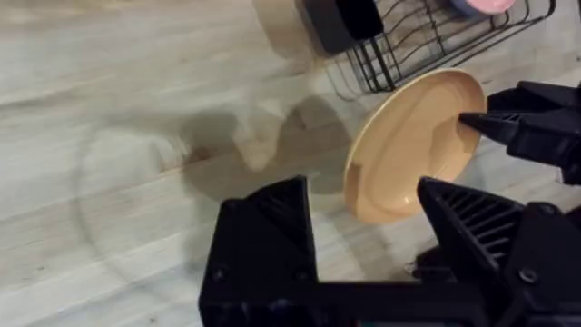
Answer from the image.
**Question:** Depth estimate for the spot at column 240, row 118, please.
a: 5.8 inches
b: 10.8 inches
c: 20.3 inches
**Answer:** c: 20.3 inches

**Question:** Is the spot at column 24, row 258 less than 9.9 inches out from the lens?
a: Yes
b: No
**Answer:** b: No

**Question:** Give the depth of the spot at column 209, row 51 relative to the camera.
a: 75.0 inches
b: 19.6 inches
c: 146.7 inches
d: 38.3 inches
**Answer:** b: 19.6 inches

